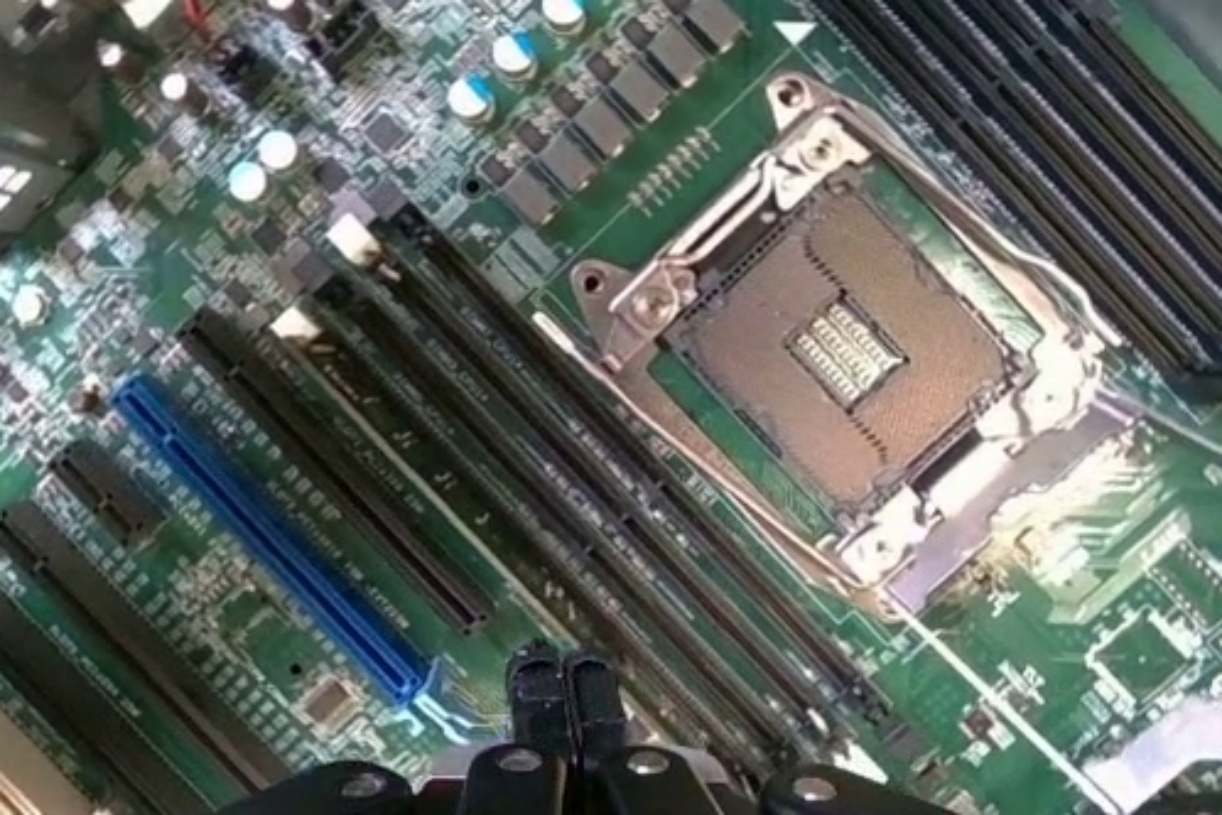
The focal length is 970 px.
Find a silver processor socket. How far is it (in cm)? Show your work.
Position in the image: (850, 342)
Edges: (707, 207), (1002, 502)
Apparent span = sqrt((1002 - 707)^2 + (502 - 207)^2) = 417 px
Physical span: about 8.4 cm
Depth = focal length * physical span / apparent span = 970 * 8.4 / 417 = 19.5 cm
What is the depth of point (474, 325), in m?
0.21
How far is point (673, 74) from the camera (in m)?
0.19
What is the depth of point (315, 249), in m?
0.19
